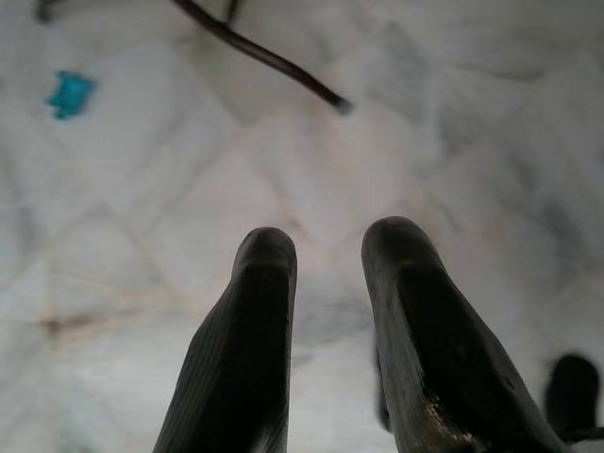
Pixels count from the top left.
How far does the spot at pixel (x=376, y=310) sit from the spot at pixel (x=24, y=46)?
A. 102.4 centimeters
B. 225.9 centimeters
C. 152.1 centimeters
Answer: A
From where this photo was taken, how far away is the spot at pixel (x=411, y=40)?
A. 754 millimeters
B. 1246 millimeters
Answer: A
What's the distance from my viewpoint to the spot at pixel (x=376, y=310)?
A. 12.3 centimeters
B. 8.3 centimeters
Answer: B
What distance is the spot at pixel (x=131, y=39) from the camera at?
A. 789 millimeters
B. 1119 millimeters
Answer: A
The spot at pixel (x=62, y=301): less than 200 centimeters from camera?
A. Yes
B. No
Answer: A
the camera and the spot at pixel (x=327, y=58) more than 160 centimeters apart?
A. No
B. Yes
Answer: A
